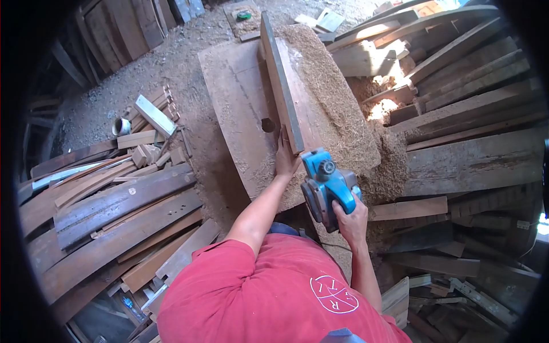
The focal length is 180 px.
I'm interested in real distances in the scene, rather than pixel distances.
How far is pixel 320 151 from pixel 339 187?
0.140 m

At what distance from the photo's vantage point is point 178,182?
1108 millimetres

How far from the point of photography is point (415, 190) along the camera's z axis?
89.1cm

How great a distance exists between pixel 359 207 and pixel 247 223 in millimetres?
278

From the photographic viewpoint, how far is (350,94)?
2.462 feet

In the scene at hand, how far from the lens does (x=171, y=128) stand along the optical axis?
3.827 ft

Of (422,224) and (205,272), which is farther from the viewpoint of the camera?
(422,224)

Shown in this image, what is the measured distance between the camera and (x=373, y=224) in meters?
1.190

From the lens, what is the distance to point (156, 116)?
1.125 metres

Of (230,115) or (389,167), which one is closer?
(230,115)

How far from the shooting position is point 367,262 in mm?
379

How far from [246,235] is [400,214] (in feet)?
3.595

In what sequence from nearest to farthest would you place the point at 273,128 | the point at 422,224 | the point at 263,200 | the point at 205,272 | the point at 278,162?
the point at 205,272 < the point at 263,200 < the point at 278,162 < the point at 273,128 < the point at 422,224

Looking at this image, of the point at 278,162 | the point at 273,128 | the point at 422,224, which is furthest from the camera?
the point at 422,224

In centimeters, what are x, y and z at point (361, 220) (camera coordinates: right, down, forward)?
(17.7, 10.1, 39.0)

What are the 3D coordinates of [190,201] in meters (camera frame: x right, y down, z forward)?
(-0.735, 0.171, 1.188)

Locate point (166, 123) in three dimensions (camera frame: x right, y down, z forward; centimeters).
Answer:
(-99.1, -45.1, 115.0)

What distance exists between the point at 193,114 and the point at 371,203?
1582mm

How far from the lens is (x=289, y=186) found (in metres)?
0.716

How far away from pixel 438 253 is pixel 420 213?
54.8 centimetres

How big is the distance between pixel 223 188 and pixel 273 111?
89.6 centimetres

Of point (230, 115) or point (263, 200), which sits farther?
point (230, 115)

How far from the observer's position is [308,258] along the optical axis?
35.5 centimetres
